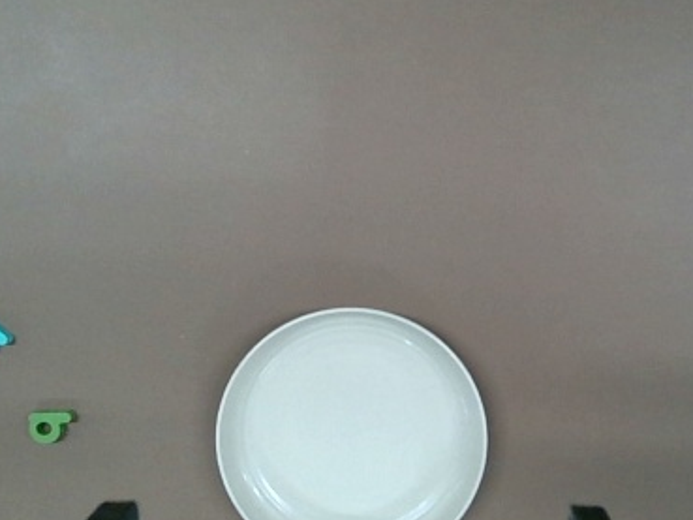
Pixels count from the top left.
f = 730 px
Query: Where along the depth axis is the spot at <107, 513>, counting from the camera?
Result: 14.6 cm
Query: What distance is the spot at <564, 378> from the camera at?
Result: 53.8 cm
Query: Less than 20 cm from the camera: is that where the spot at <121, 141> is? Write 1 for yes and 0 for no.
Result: 0
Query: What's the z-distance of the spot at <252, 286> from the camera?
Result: 55.5 cm
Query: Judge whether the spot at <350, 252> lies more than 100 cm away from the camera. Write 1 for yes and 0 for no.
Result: 0
